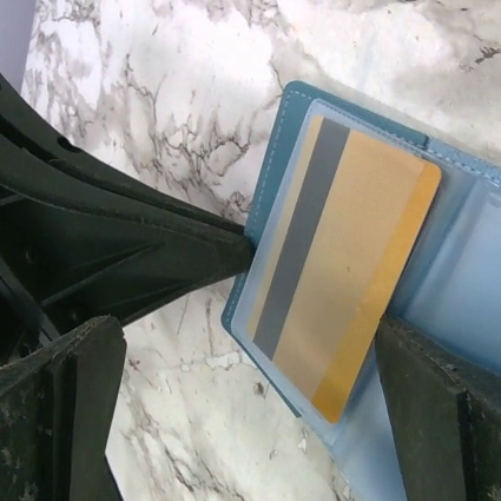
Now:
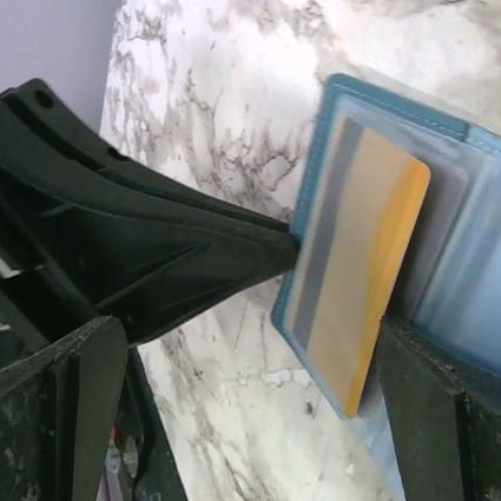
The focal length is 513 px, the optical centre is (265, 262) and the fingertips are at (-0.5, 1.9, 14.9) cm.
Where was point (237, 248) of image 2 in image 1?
[192, 248]
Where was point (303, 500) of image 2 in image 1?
[252, 479]
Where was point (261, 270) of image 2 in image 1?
[214, 271]
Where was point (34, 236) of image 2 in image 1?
out of view
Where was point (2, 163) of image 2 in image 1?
out of view
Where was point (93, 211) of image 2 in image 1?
[46, 204]
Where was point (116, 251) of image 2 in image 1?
[65, 246]
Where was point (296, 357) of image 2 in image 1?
[243, 350]
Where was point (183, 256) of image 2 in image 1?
[136, 254]
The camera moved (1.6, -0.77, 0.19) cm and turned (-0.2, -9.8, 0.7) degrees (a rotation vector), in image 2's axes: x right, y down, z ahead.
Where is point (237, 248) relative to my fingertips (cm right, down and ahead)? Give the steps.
Match in image 1: (192, 248)
Lens distortion: small
With the camera's turn undone = (192, 248) rotated by (0.2, 9.8, -0.7) degrees = (280, 247)
Shift in x = 280 - 237 = 43 px
Pixels from centre = 280 - 265 = 15 px
Depth = (focal length * move right - pixels from centre * move ahead) / shift = (513 * 1.6 - 15 * 0.19) / 43 = (820.8 - 2.85) / 43 = 817.95 / 43 = 19.0 cm
Right of the camera = (x - centre x) * depth / focal length = (237 - 265) * 19.0 / 513 = -1.0 cm
Down from the camera = (y - centre y) * depth / focal length = (248 - 262) * 19.0 / 513 = -0.5 cm
Offset = (right, down, depth) - fingertips = (-1.0, -0.5, 19.0) - (-0.5, 1.9, 14.9) = (-0.5, -2.4, 4.1) cm
Between the fingers? no
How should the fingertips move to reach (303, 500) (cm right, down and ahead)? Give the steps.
Match in image 1: (252, 479)
Lens distortion: small
With the camera's turn undone = (252, 479) rotated by (0.2, 9.8, -0.7) degrees = (343, 479)
Shift in x = 343 - 303 = 40 px
Pixels from centre = 343 - 265 = 78 px
Depth = (focal length * move right - pixels from centre * move ahead) / shift = (513 * 1.6 - 78 * 0.19) / 40 = (820.8 - 14.82) / 40 = 805.98 / 40 = 20.1 cm
Right of the camera = (x - centre x) * depth / focal length = (303 - 265) * 20.1 / 513 = 1.5 cm
Down from the camera = (y - centre y) * depth / focal length = (500 - 262) * 20.1 / 513 = 9.3 cm
Offset = (right, down, depth) - fingertips = (1.5, 9.3, 20.1) - (-0.5, 1.9, 14.9) = (2.0, 7.4, 5.2) cm
Between the fingers? no
